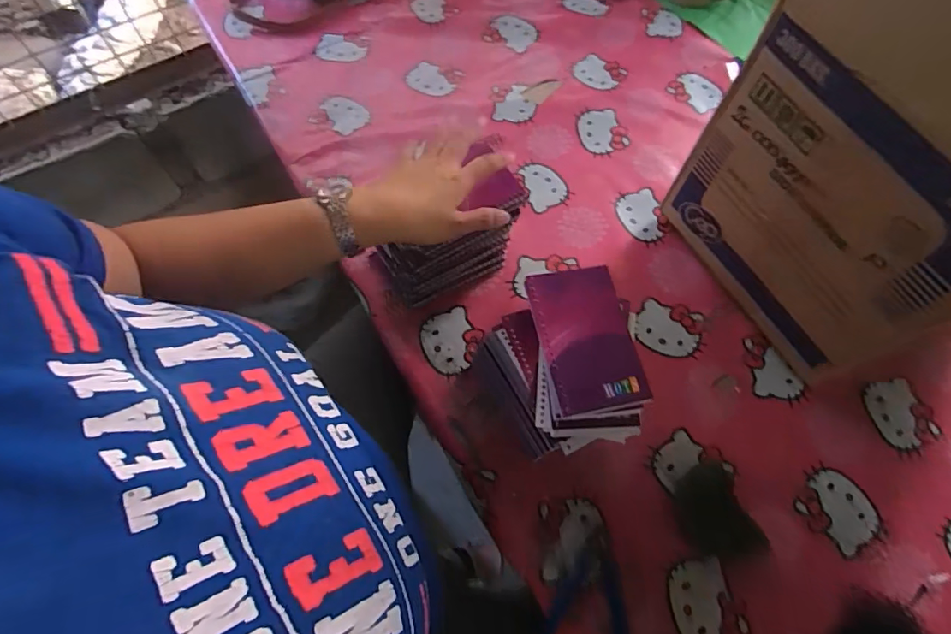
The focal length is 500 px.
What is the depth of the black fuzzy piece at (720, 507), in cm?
51.1
